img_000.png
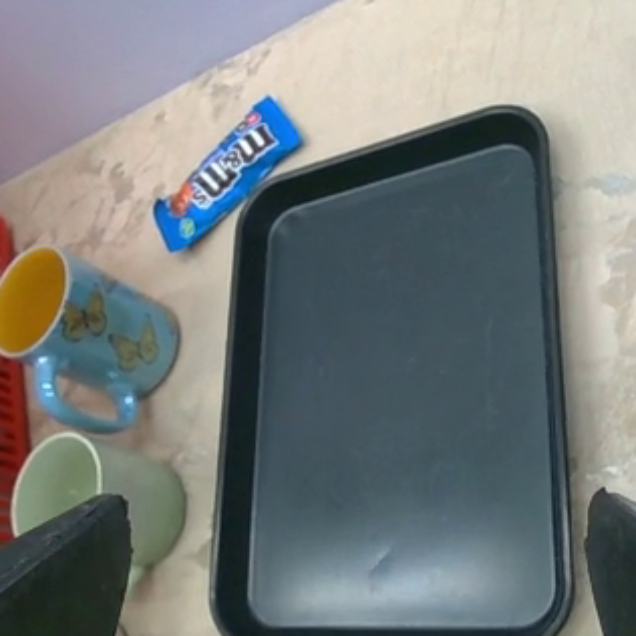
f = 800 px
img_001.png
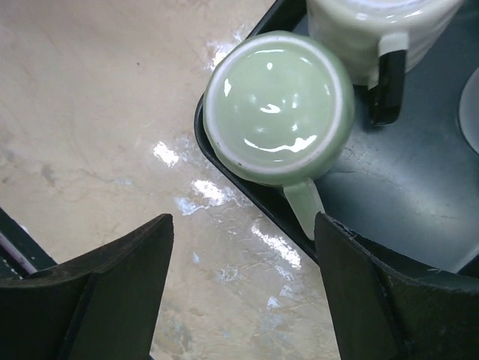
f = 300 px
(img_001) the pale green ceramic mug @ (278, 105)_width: 7.7 cm.
